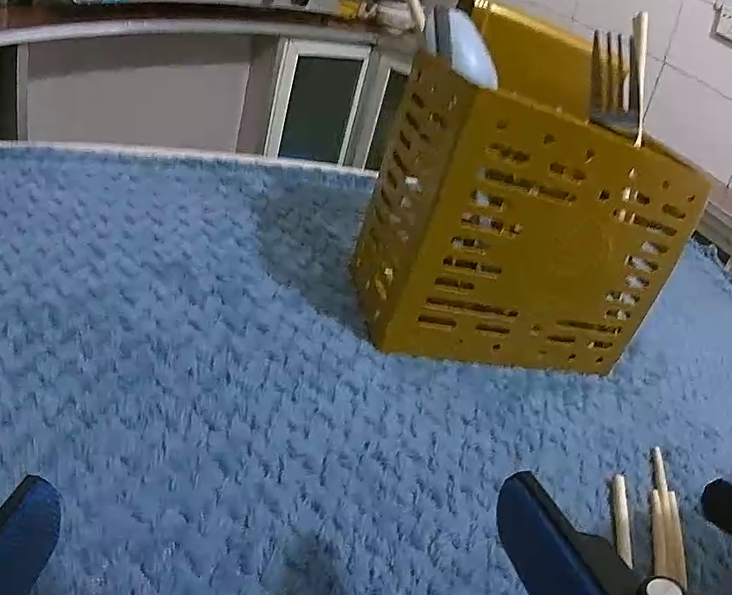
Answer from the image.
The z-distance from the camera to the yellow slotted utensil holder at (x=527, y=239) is 23 centimeters.
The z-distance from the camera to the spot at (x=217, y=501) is 16 centimeters.
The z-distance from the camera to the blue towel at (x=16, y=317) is 19 centimeters.
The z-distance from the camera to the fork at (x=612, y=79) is 21 centimeters.
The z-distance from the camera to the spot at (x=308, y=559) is 15 centimeters.
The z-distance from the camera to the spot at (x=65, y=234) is 25 centimeters.
